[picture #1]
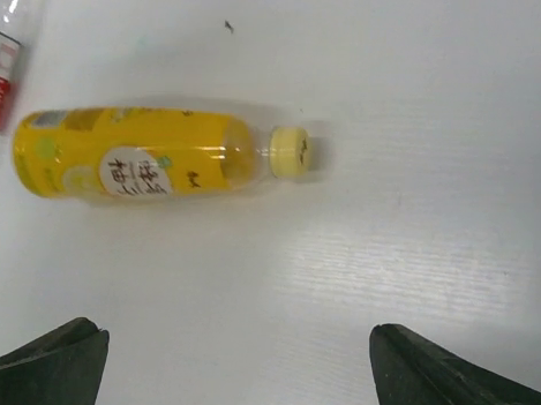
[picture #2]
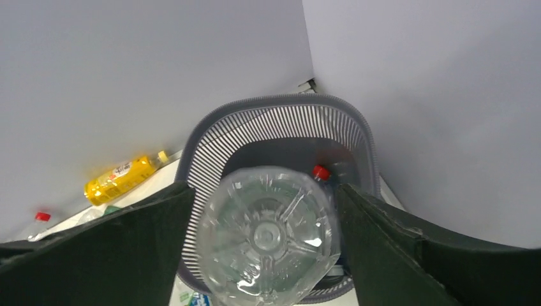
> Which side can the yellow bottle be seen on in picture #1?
left
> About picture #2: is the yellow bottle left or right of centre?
left
